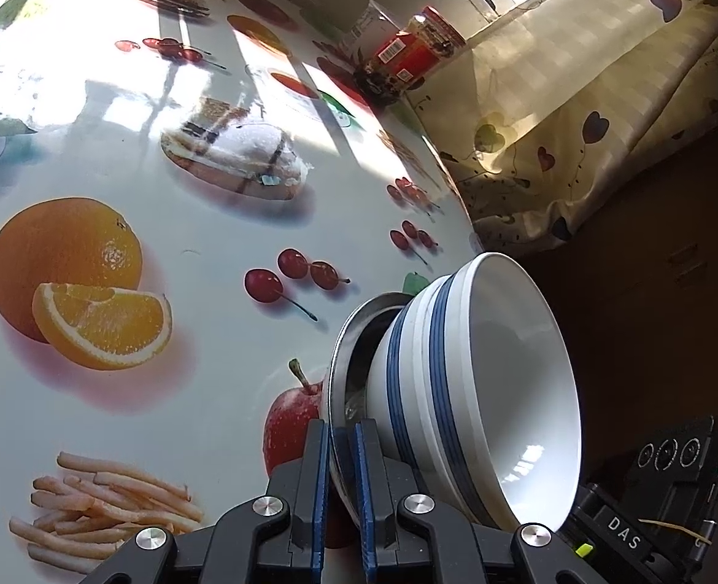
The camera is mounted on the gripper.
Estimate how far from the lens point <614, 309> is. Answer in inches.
32.7 inches

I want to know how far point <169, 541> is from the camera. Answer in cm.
5.7 centimetres

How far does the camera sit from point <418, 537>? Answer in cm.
6.8 centimetres

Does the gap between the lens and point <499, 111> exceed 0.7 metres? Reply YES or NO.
NO

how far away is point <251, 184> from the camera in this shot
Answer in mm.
198 millimetres

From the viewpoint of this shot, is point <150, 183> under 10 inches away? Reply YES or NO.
YES

